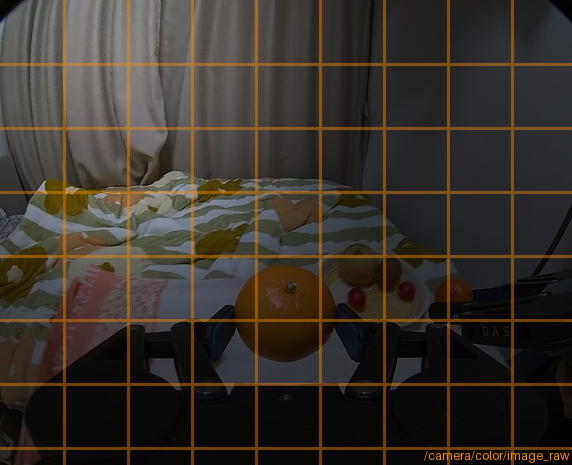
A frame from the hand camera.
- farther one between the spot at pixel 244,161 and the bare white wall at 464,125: the spot at pixel 244,161
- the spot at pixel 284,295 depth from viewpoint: 13.1 cm
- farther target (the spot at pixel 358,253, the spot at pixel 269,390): the spot at pixel 358,253
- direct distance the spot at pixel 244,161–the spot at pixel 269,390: 152.3 cm
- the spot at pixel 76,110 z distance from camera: 90.6 cm
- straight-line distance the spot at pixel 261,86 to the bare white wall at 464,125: 99.9 cm
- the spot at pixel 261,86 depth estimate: 120.9 cm
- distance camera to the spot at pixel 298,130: 141.1 cm
